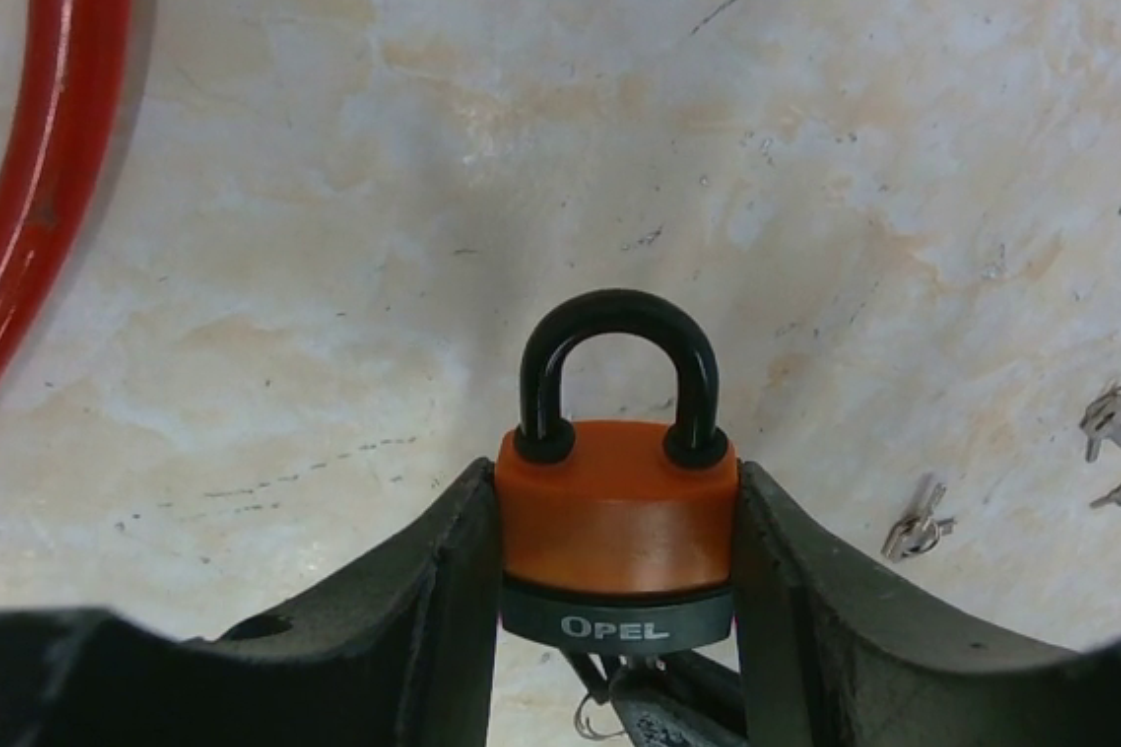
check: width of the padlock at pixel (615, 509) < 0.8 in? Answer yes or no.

No.

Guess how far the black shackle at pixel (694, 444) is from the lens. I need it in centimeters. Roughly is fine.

13 cm.

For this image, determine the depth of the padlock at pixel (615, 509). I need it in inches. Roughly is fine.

5 in.

